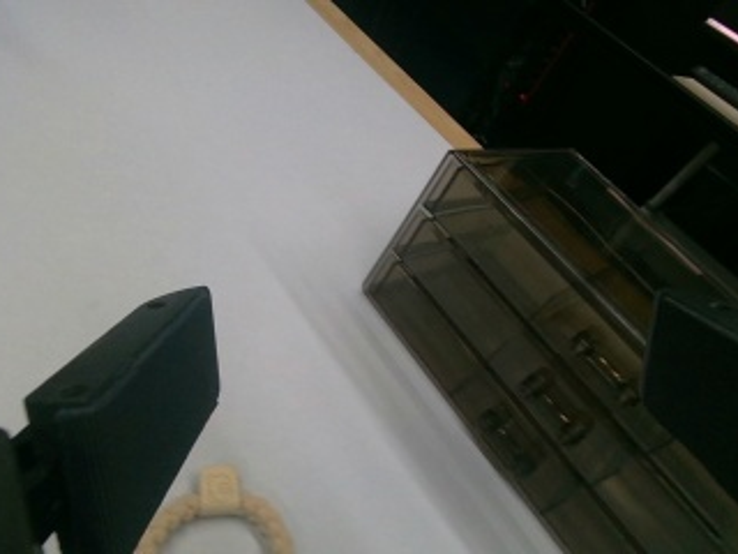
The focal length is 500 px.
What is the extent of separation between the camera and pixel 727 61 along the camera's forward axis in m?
1.551

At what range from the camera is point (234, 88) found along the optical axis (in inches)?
15.71

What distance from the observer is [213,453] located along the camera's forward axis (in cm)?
19.9

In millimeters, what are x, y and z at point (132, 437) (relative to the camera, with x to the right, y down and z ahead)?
(-32, 21, 68)

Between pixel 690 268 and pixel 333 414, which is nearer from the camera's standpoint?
pixel 333 414

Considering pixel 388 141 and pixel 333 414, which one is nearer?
pixel 333 414

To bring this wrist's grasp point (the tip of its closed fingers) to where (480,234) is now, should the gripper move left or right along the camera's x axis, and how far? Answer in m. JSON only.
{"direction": "right", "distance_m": 0.041}

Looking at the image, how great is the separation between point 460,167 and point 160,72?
25.4cm

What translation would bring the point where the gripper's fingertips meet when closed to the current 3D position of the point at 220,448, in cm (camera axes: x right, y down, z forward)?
(-7.2, 6.2, 8.9)

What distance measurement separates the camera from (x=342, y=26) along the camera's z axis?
2.042 ft

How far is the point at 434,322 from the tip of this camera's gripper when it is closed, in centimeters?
15.7

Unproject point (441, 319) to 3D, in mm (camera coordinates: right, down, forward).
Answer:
(38, 22, 263)

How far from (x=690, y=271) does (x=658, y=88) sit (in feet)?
3.453

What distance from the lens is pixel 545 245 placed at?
0.215m

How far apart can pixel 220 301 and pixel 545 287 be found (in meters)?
0.155

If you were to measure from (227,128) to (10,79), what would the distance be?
0.408 ft

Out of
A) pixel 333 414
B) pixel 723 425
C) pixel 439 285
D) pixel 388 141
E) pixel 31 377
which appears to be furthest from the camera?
pixel 388 141

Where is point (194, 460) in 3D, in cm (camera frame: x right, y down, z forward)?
(-6.7, 7.0, 19.4)

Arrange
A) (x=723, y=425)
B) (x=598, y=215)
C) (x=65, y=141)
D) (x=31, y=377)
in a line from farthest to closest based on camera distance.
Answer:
(x=598, y=215) → (x=65, y=141) → (x=31, y=377) → (x=723, y=425)

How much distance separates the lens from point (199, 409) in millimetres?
90

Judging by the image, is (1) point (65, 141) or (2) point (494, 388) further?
(1) point (65, 141)

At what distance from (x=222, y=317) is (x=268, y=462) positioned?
0.075 metres

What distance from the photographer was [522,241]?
22.2 cm

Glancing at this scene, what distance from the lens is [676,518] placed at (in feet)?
0.641

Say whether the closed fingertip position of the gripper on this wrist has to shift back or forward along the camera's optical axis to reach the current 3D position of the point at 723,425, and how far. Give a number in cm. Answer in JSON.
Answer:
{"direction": "back", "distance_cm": 3.7}

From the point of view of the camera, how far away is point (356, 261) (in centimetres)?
31.8

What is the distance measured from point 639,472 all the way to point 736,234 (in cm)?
176.4
